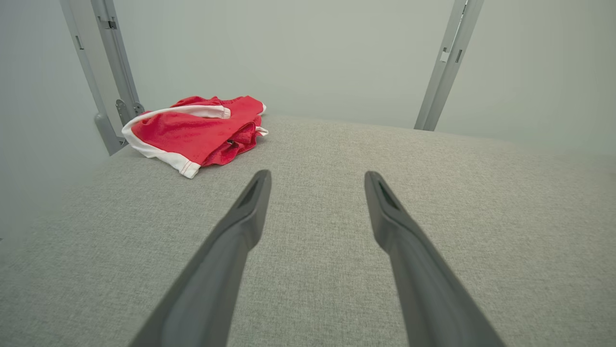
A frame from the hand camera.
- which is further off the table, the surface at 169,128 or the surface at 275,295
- The surface at 169,128 is higher.
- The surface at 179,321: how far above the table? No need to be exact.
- Its height is 132 millimetres.
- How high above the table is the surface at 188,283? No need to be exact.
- Its height is 133 millimetres.
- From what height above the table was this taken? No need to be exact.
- It's 194 millimetres up.
